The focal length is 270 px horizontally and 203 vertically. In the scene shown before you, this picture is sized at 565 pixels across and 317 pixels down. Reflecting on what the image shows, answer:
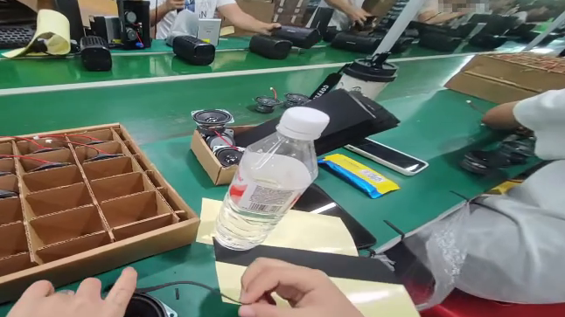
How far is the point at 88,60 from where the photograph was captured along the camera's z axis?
2.520ft

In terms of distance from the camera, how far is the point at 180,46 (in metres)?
1.109

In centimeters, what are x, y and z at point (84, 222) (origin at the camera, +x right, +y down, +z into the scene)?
(-21.7, 9.6, 25.1)

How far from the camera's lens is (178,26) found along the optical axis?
1308 mm

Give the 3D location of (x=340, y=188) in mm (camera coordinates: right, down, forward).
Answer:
(94, 72, 546)

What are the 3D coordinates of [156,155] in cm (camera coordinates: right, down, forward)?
(-21.7, -1.1, 45.3)

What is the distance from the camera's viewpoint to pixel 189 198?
402 mm

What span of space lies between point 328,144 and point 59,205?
0.383m

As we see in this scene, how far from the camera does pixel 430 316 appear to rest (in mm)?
680

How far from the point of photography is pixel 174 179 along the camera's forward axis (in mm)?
417

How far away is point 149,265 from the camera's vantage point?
0.877ft

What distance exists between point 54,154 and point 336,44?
6.497ft

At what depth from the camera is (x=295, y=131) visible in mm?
226

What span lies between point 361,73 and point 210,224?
477 millimetres

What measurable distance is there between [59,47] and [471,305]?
155.2 cm

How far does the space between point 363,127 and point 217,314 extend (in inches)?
14.11

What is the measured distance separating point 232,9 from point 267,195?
74.47 inches

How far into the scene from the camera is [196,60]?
1.054m
